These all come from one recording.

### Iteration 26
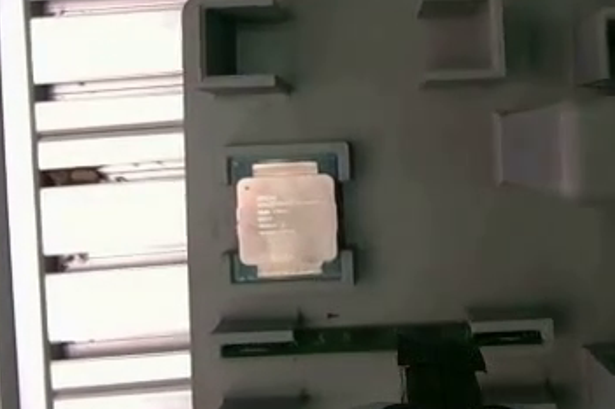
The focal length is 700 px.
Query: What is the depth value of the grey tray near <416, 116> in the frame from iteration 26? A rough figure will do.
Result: 320 mm

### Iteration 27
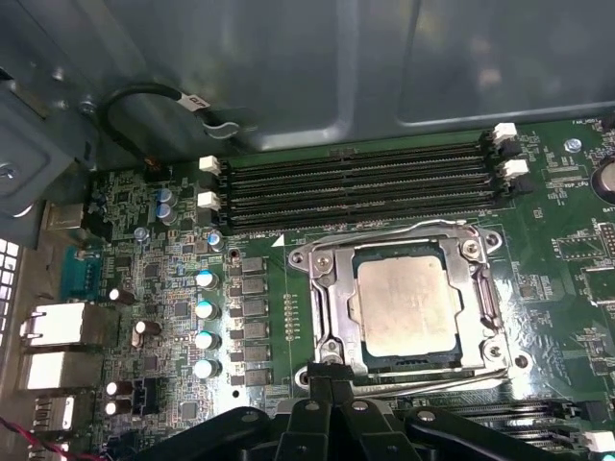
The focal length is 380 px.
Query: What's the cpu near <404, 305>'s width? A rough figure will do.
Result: 45 mm
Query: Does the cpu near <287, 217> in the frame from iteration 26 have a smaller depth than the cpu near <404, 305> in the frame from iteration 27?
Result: No

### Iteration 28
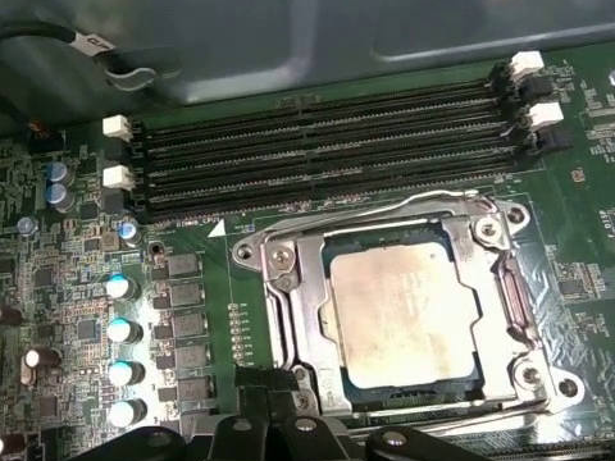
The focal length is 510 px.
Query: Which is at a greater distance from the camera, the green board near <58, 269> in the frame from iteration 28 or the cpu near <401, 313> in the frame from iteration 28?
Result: The green board
